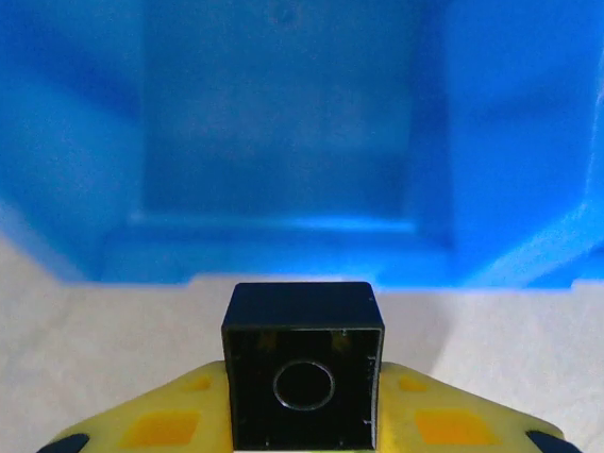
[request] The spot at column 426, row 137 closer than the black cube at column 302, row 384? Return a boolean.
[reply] False
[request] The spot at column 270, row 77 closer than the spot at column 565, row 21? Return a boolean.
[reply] False
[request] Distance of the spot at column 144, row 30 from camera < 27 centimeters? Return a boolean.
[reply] True
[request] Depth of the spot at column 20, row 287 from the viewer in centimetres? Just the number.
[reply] 19.1
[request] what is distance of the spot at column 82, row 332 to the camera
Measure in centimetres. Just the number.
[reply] 19.7
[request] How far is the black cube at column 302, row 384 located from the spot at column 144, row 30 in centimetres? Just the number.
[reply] 16.7
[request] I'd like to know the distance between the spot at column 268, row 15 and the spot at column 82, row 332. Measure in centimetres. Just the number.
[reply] 17.1
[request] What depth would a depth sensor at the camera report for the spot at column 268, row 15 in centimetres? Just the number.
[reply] 18.9
